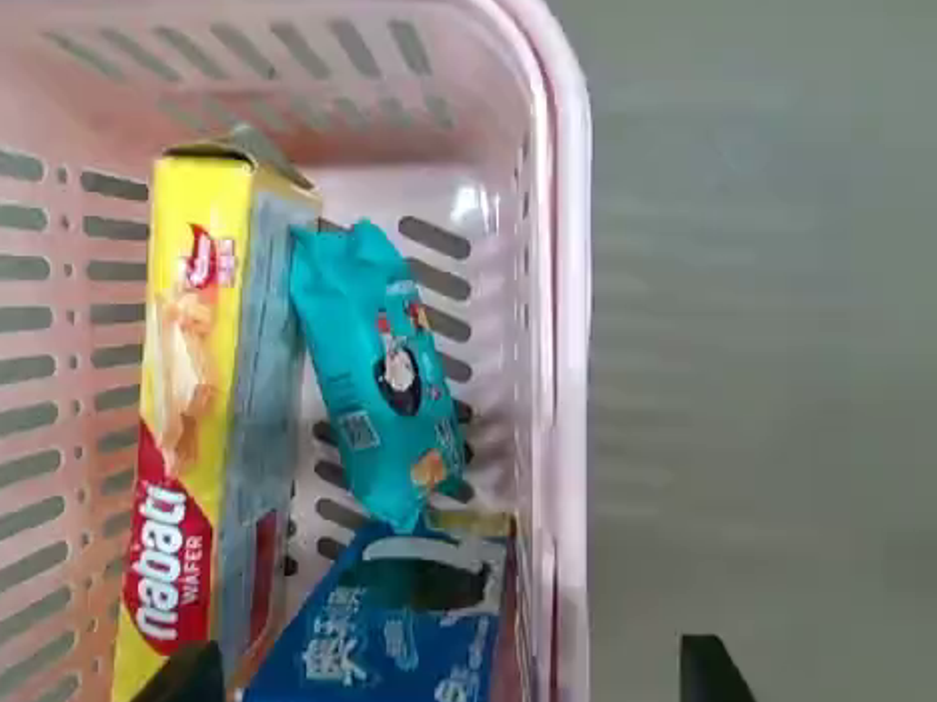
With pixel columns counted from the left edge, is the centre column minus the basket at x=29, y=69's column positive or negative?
Positive
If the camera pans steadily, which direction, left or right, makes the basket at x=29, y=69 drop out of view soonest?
Right
